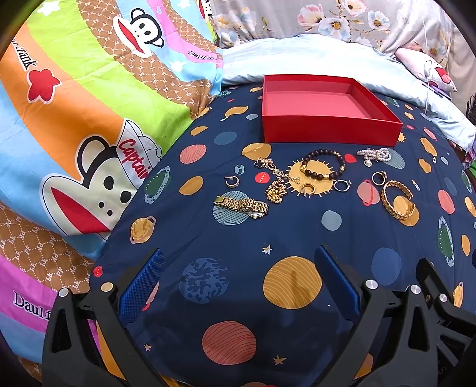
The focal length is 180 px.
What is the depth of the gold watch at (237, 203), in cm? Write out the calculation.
Real size: about 6.5 cm
Edges: (216, 197), (267, 212)
Size in pixels = sqrt((267 - 216)^2 + (212 - 197)^2) = 53 px
Distance from the camera = focal length * real size / size in pixels = 180 * 6.5 / 53 = 22.1 cm
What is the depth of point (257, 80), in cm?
45.7
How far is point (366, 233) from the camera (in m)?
0.16
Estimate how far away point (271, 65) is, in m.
0.48
